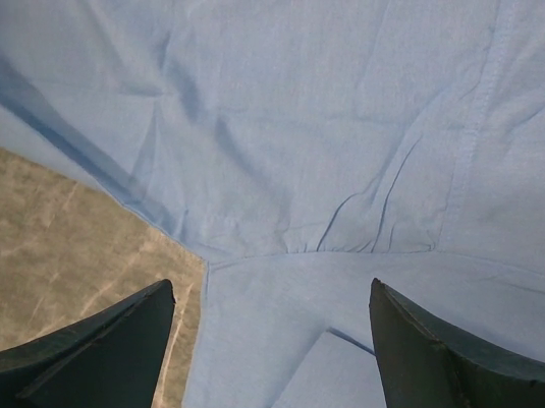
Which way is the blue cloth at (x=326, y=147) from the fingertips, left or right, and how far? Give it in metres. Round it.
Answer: right by 0.03 metres
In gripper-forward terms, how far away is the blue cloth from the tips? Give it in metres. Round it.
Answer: 0.12 metres
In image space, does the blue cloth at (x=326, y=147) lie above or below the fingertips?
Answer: above
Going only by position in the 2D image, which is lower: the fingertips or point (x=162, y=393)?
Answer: point (x=162, y=393)
